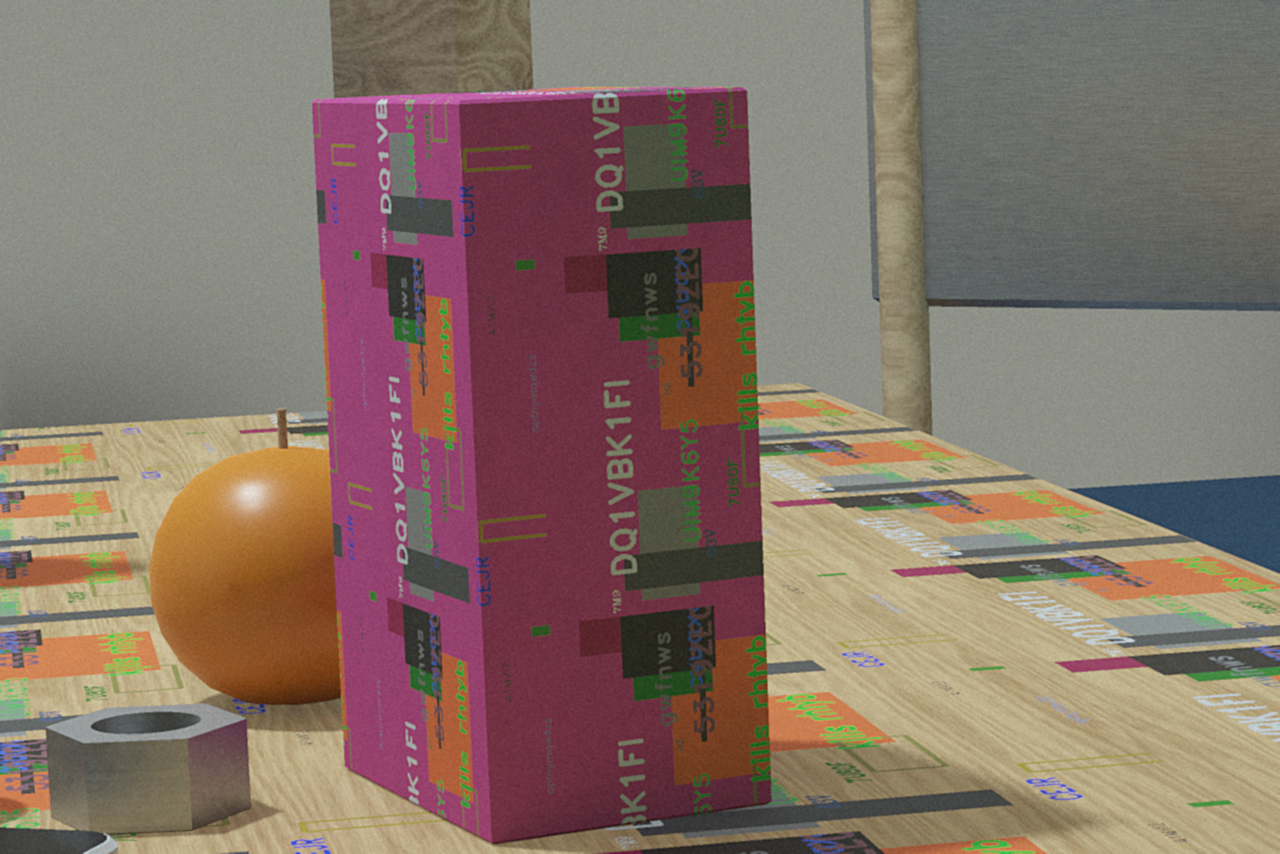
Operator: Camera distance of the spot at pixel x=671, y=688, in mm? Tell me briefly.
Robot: About 722 mm.
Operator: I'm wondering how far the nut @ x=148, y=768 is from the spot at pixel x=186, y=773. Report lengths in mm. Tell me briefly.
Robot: Straight line: 8 mm.
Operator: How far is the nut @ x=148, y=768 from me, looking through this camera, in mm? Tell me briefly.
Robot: 729 mm.
